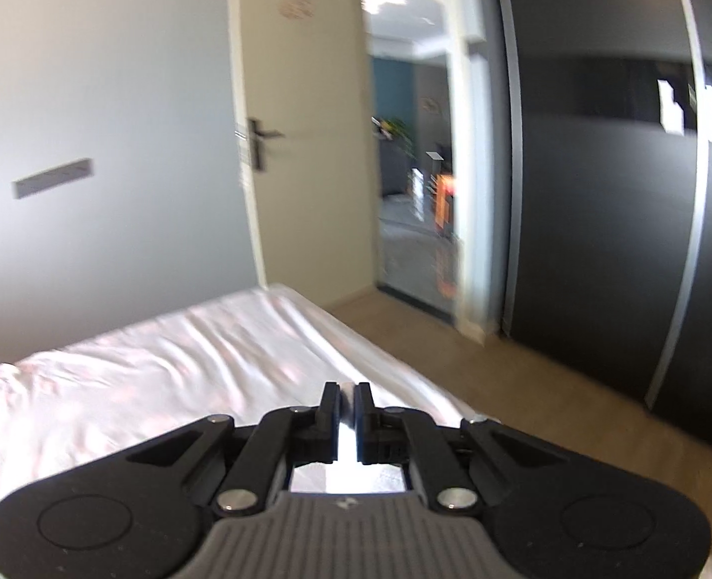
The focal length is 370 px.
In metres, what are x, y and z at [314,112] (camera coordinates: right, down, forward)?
(-0.211, -0.920, 1.788)

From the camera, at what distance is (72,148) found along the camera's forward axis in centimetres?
131.1

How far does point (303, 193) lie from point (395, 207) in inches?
116.05

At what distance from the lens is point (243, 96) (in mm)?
1533

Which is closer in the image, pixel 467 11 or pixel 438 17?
pixel 467 11

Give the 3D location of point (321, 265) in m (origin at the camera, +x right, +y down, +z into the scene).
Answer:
(-0.193, -0.131, 2.073)

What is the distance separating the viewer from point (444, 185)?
326.6cm

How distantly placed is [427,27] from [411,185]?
215.5 cm

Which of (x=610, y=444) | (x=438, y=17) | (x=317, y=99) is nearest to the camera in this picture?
(x=610, y=444)

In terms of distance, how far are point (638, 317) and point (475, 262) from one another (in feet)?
2.566

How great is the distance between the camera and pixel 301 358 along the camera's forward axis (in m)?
0.828

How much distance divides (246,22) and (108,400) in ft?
5.585

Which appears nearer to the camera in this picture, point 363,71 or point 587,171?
point 587,171

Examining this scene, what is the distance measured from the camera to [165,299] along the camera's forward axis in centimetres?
172.2

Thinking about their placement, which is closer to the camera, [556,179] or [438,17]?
[556,179]

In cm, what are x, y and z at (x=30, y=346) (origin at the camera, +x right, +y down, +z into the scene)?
(-166.7, 27.6, 135.7)

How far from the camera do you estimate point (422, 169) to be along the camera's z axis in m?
4.638

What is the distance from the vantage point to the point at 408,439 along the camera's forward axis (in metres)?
0.084

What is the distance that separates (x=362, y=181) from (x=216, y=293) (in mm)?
1031

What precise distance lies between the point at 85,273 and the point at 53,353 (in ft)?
2.510

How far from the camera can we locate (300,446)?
90mm

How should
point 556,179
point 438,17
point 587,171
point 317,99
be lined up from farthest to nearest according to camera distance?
point 438,17
point 317,99
point 556,179
point 587,171

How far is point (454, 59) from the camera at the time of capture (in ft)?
4.501
